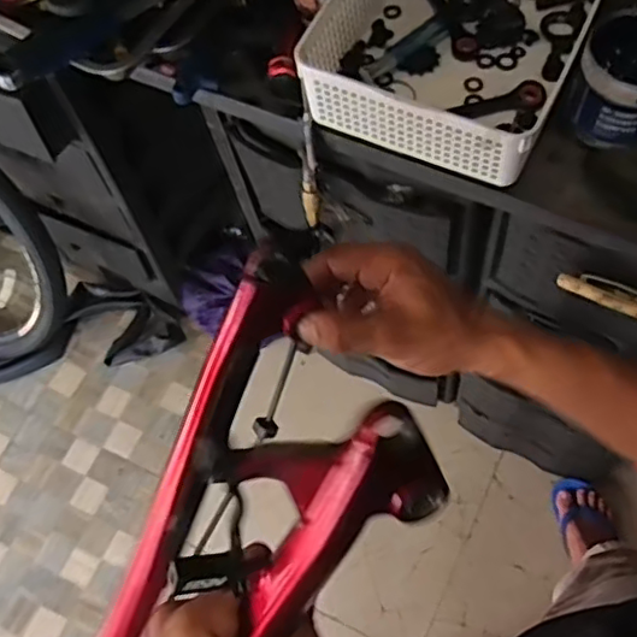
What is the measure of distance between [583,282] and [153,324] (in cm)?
115.3

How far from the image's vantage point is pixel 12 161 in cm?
141.7

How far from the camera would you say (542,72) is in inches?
28.90

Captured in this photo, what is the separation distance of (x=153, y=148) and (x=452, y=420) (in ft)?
2.728

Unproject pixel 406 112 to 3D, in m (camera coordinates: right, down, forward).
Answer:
(0.086, -0.191, 0.660)

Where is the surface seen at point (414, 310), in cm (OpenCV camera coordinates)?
(6.1, -0.4, 42.4)

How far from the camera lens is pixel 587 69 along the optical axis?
0.672 meters

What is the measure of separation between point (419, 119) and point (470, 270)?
31.2cm

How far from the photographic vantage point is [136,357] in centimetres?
168.1

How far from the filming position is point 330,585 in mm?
1345

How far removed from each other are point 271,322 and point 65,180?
104.1 cm

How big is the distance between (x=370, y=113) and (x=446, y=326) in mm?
331

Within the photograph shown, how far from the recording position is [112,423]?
1.624 m

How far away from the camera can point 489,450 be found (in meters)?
1.465

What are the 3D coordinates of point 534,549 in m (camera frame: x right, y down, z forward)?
(0.459, 0.488, 1.419)

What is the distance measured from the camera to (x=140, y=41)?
0.761 metres

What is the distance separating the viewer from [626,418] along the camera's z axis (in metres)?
0.416
